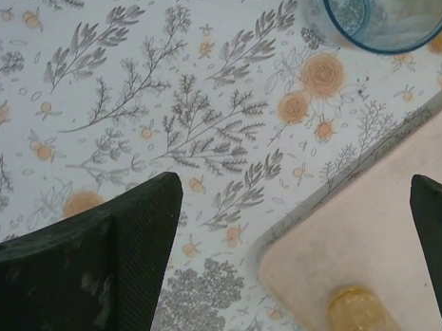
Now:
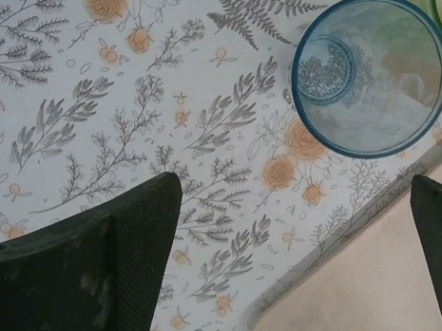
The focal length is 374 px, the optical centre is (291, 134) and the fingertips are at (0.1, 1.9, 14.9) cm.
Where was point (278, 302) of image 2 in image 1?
[285, 236]
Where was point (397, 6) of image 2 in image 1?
out of view
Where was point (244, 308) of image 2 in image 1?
[253, 240]
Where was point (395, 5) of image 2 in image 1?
out of view
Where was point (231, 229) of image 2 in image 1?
[245, 161]
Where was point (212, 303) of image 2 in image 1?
[223, 233]
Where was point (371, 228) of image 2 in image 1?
[377, 169]
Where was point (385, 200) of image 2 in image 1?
[392, 142]
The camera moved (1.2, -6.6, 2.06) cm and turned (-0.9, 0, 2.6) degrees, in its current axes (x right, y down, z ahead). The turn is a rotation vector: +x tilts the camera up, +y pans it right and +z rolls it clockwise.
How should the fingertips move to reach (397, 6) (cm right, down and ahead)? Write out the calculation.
Match in image 1: out of view, so can't triangulate
Depth ≈ 18.6 cm
Right of the camera ≈ 5.4 cm
Down from the camera ≈ -6.5 cm
From the fingertips = (right, down, depth) − fingertips = (5.4, -6.5, 18.6) − (0.1, 1.9, 14.9) = (5.3, -8.4, 3.7) cm
Between the fingers? no
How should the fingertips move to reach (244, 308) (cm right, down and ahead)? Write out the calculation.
Match in image 1: (253, 240)
Lens distortion: small
Corrected for the turn = (253, 240) rotated by (0.9, 0, -2.6) degrees = (258, 235)
Disparity in y = 235 − 308 = -73 px
Pixels from centre = 235 − 134 = 101 px
Depth = (focal length × move down − pixels from centre × move ahead) / disparity = (374 × (-6.6) − 101 × 2.06) / (-73) = (-2468.4 − 208.06) / (-73) = -2676.46 / (-73) = 36.7 cm
Right of the camera ≈ -4.6 cm
Down from the camera ≈ 17.3 cm
From the fingertips = (right, down, depth) − fingertips = (-4.6, 17.3, 36.7) − (0.1, 1.9, 14.9) = (-4.7, 15.4, 21.8) cm
Between the fingers? no
